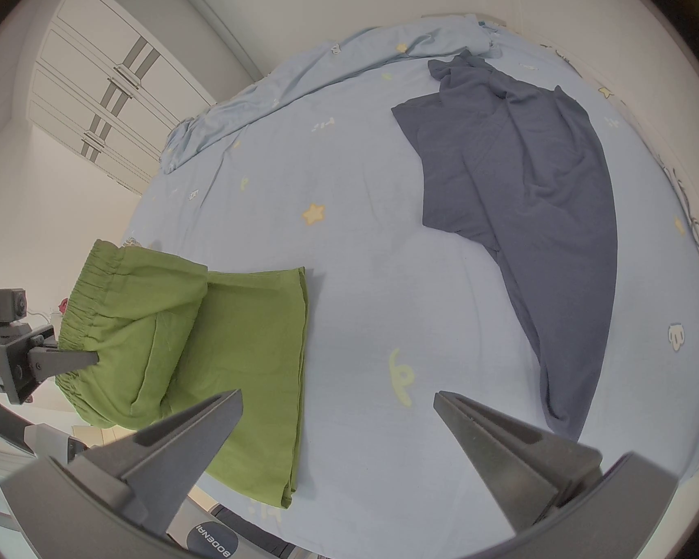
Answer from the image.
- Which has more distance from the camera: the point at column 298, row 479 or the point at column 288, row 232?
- The point at column 288, row 232.
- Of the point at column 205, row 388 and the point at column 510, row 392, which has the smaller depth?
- The point at column 510, row 392.
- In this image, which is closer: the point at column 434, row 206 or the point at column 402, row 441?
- The point at column 402, row 441.
